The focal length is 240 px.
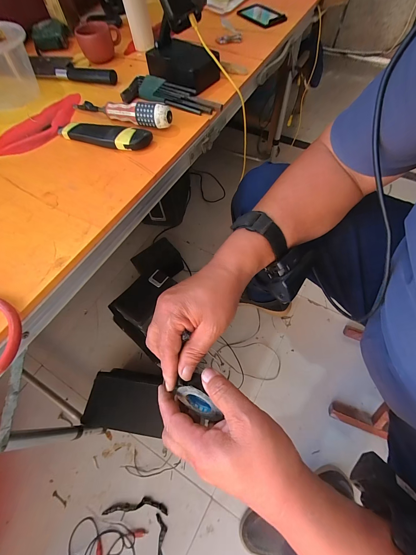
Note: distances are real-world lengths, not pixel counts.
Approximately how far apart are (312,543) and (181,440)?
11.3 cm

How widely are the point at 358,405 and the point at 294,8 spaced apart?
973 mm

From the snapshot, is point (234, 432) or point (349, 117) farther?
point (349, 117)

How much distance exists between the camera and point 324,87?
1.226 metres

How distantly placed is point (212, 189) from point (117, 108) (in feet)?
2.236

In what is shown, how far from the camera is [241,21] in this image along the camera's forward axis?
0.522 meters

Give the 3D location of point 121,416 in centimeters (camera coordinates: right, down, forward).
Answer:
(-19.0, 30.8, 53.2)

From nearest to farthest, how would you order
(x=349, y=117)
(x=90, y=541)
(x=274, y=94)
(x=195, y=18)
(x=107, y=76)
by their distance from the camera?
1. (x=349, y=117)
2. (x=195, y=18)
3. (x=107, y=76)
4. (x=90, y=541)
5. (x=274, y=94)

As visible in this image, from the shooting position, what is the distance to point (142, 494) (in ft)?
1.907

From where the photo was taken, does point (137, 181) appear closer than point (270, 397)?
Yes

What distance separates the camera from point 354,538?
0.531 feet

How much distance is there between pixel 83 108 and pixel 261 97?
0.531 m

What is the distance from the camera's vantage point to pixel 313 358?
72.0 centimetres

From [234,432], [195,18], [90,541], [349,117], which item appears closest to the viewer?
[234,432]

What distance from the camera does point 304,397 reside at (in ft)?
2.212

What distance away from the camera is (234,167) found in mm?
1151

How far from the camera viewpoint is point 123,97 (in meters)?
0.425

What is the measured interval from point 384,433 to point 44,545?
0.832 m

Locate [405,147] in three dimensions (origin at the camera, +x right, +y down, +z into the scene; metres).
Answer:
(0.173, -0.114, 0.211)

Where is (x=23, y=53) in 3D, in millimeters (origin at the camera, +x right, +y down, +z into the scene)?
(-319, -387, 416)

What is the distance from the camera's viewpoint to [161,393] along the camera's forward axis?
0.836 feet

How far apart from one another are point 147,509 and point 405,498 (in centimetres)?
59.4
